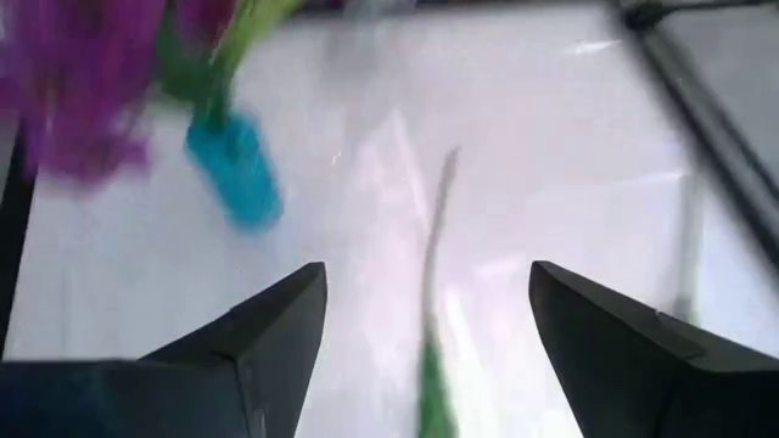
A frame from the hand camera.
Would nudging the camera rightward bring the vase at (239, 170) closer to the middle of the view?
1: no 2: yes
1

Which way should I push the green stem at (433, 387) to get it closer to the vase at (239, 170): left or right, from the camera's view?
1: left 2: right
1

